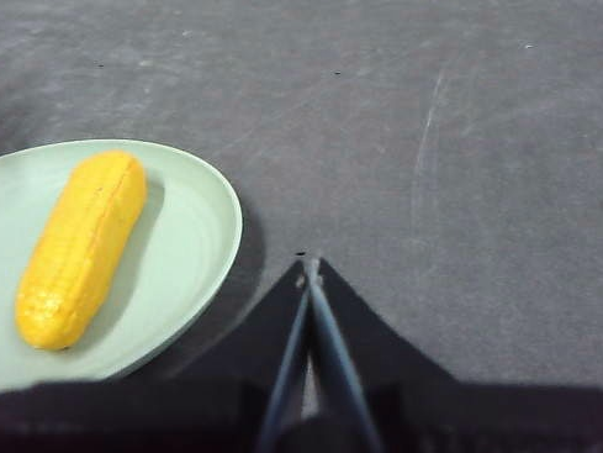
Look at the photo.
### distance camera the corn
Close to 246 mm.

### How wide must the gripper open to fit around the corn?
Best guess: 37 mm.

